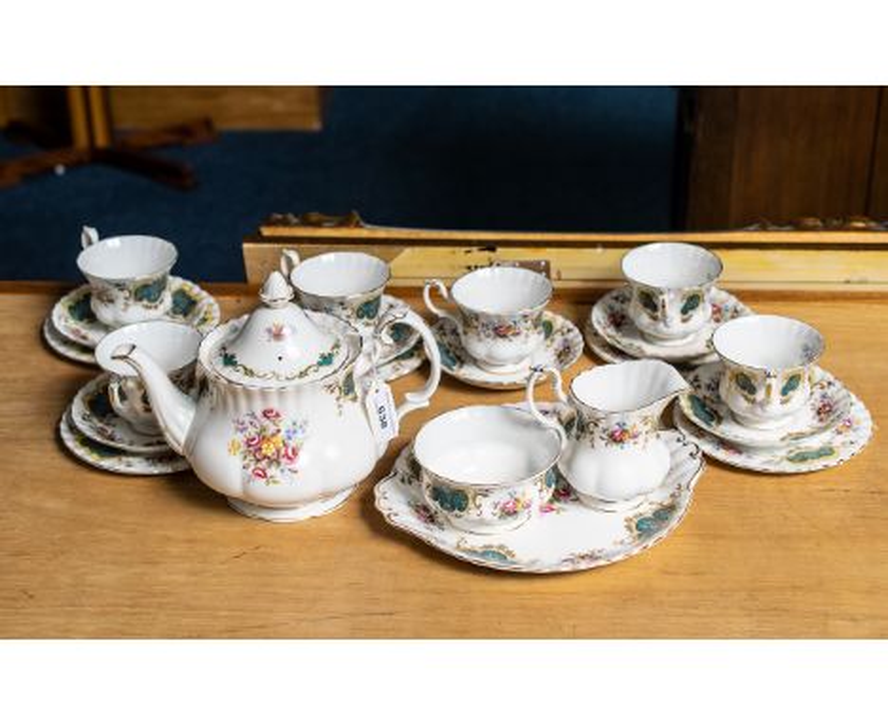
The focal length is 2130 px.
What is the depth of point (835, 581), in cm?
155.1
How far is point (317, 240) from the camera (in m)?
1.942
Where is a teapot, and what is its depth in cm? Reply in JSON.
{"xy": [283, 405], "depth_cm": 157.4}
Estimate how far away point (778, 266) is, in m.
1.925
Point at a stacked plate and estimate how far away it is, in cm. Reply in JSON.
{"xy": [778, 445], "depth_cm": 168.5}
